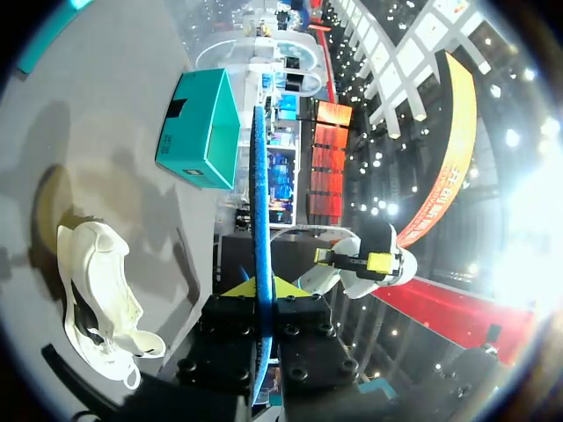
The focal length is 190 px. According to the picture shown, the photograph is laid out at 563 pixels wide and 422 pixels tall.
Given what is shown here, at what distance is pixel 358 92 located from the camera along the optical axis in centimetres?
626.6

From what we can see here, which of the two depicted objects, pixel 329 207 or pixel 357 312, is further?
pixel 329 207

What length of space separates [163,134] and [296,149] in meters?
7.262

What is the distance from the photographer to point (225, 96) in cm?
54.1

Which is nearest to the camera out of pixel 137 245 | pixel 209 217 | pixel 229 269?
pixel 137 245

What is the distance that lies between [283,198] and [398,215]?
14.066 ft

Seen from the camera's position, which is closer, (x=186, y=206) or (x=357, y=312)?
(x=186, y=206)

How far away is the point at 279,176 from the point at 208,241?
653.3 centimetres

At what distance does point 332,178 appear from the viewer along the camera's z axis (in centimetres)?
734.2

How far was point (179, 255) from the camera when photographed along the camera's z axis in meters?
0.567

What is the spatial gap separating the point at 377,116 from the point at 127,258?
23.300ft

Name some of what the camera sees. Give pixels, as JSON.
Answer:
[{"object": "insole", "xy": [260, 219]}]

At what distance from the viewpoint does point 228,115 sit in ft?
2.202

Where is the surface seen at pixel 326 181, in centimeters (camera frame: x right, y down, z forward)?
(214.8, -113.9, 734.6)

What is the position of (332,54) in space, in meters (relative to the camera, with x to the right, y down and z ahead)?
(2.747, -7.369, 6.195)

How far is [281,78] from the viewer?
5057 mm

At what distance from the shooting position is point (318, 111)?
274.85 inches

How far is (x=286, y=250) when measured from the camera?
2.243 m
